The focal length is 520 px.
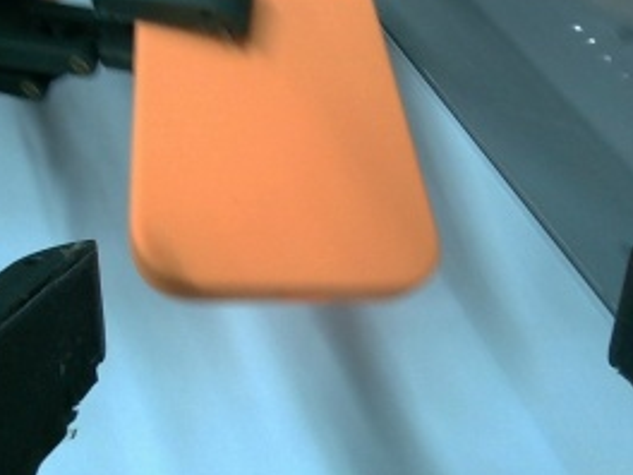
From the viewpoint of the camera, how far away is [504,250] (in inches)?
7.36

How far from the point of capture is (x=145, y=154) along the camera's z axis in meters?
0.113

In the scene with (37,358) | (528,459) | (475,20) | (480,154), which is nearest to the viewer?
(37,358)

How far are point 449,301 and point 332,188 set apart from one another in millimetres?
79

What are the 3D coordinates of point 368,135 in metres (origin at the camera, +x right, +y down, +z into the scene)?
(0.013, -0.026, 0.134)

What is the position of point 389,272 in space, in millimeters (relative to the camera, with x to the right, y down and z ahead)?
(17, 8, 119)

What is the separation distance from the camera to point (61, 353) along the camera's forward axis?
7.3 centimetres

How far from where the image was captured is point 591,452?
16.1 cm

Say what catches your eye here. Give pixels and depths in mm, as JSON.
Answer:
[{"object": "case", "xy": [276, 159], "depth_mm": 123}]

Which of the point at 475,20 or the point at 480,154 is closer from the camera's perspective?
the point at 480,154

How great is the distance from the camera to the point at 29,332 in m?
0.066

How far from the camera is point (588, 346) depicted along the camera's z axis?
0.172 metres

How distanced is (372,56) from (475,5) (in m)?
0.111

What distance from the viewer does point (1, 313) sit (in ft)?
0.205

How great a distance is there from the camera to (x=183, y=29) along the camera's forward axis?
5.12 inches

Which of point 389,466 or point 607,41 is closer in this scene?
point 389,466

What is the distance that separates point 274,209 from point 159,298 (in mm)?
95

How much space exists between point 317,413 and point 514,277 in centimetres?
8.2
